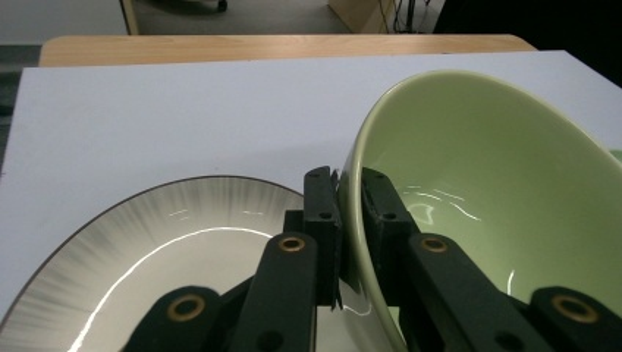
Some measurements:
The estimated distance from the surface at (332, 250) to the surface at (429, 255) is 0.022 metres.
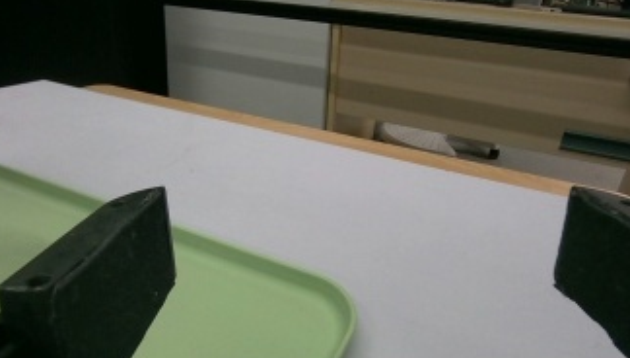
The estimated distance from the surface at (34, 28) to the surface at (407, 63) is 1.103 metres.
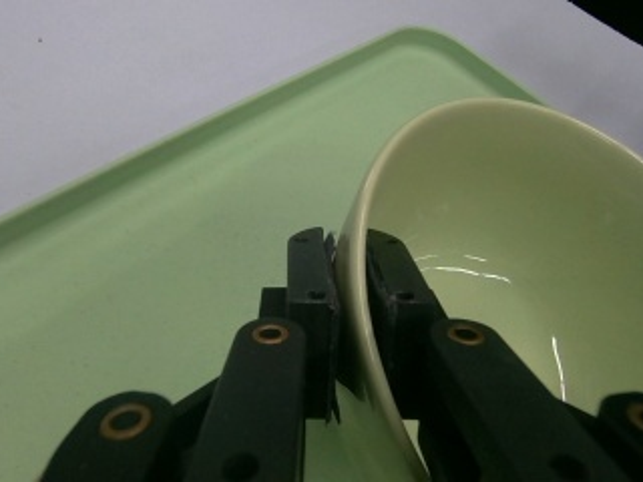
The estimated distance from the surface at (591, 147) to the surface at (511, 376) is 0.111 metres.
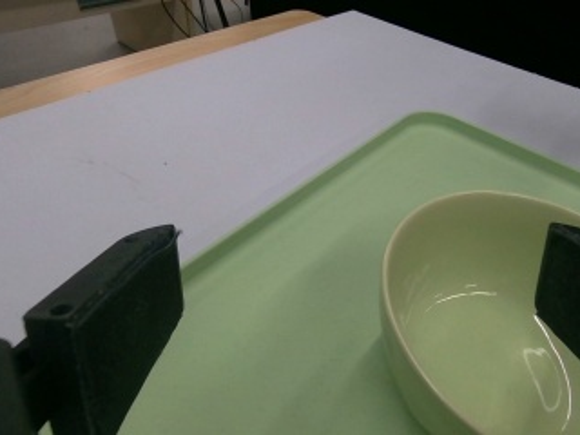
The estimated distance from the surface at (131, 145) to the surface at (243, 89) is 0.126 metres.
